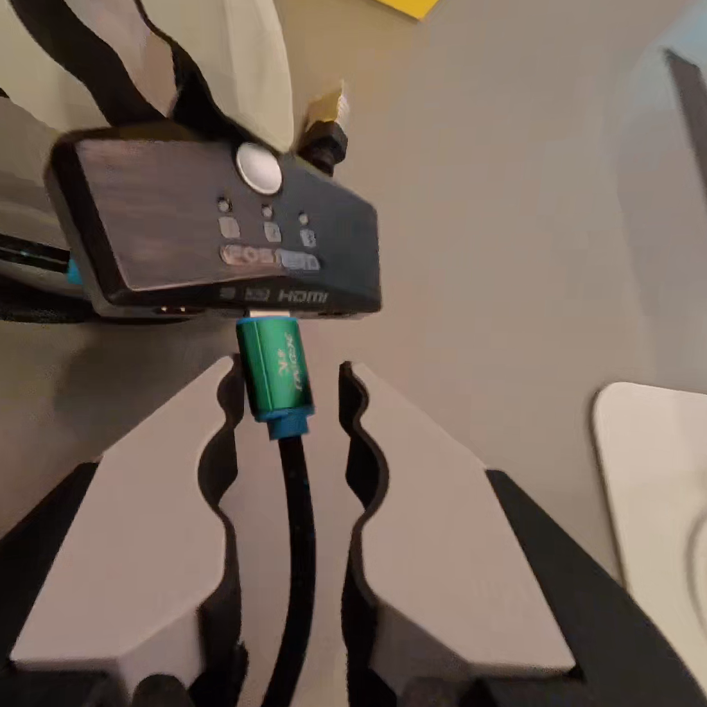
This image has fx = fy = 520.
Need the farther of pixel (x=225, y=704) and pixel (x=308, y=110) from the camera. pixel (x=308, y=110)
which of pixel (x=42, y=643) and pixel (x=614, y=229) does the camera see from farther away pixel (x=614, y=229)
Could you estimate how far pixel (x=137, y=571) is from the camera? 67 millimeters
